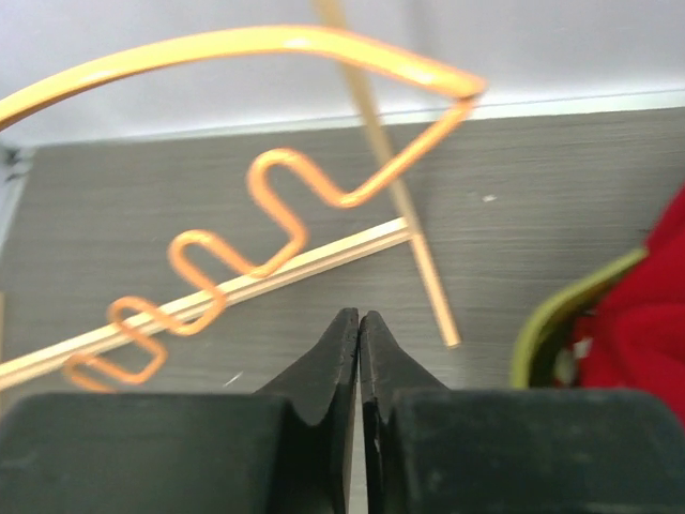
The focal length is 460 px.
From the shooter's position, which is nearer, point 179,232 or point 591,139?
point 591,139

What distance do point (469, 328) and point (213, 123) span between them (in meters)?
0.45

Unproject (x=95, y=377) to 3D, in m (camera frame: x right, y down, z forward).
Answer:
(-0.310, 0.152, 0.594)

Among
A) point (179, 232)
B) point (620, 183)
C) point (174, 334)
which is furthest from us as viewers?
point (179, 232)

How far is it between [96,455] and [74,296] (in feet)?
2.32

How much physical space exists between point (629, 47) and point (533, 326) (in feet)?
1.13

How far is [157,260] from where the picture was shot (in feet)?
2.04

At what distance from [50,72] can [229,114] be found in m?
0.22

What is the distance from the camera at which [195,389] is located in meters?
0.55

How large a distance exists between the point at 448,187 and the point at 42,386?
1.887 feet

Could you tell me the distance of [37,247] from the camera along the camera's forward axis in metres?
0.70

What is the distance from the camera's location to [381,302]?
1.685 ft

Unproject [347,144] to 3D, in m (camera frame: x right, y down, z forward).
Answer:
(0.007, -0.145, 0.597)

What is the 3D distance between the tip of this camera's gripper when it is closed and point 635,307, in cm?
21.7

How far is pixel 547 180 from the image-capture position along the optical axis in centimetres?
50.2

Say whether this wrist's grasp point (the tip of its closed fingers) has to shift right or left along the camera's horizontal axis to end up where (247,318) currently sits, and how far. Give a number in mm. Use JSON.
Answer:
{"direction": "left", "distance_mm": 116}

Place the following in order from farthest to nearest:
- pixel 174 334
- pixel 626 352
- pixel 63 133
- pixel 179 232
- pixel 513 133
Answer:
pixel 63 133, pixel 179 232, pixel 174 334, pixel 513 133, pixel 626 352

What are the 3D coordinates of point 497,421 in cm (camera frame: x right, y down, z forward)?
(1.1, 1.2, 3.2)

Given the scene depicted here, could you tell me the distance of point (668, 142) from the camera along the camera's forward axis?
47.6 centimetres

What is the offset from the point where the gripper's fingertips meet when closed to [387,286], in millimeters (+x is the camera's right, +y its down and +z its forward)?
(47, 13, 368)

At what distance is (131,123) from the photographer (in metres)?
0.70

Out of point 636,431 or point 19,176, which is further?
point 19,176

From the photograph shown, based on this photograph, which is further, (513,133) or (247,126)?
(247,126)

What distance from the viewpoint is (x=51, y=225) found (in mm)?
704

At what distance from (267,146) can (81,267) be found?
309 millimetres

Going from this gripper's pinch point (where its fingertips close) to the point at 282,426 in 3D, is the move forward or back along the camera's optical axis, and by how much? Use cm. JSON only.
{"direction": "back", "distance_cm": 11.0}

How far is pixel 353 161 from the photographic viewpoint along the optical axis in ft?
1.92
